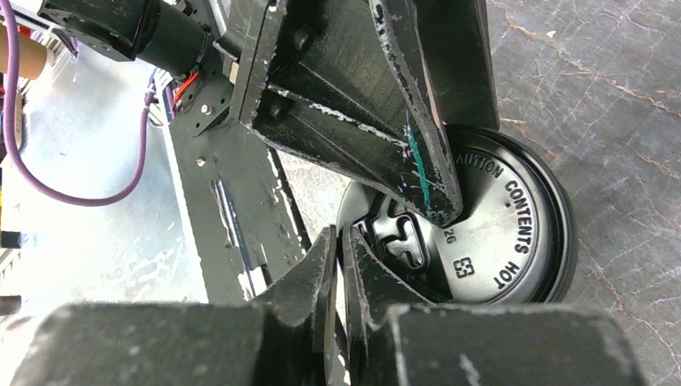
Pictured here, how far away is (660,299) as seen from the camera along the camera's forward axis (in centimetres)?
18.0

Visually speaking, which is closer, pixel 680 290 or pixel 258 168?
pixel 680 290

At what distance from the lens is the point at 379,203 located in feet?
0.519

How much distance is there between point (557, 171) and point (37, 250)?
0.688 metres

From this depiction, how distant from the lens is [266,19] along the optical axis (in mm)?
102

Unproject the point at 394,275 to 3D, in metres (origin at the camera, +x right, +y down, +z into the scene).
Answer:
(0.013, 0.020, 0.094)

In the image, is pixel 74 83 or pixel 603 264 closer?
pixel 603 264

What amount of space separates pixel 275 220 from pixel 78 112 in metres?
0.456

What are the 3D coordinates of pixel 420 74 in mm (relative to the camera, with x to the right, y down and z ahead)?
(22, -33, 107)

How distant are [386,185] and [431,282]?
0.128ft

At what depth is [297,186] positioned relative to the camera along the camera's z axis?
31.9 cm

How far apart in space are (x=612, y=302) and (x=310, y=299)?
0.184 metres

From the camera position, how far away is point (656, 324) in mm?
179

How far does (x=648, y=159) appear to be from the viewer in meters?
0.192

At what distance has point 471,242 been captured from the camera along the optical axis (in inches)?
5.34

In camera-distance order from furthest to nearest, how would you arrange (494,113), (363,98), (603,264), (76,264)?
(76,264) → (603,264) → (494,113) → (363,98)

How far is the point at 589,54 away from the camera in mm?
215

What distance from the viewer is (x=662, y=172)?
188mm

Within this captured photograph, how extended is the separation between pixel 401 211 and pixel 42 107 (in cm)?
77.3

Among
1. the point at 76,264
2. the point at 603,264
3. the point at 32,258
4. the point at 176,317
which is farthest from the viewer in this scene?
the point at 32,258

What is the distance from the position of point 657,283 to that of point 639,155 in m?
0.064

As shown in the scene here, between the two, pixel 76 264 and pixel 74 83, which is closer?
pixel 76 264

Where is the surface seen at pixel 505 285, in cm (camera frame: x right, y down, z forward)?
(5.5, 3.1, 12.7)
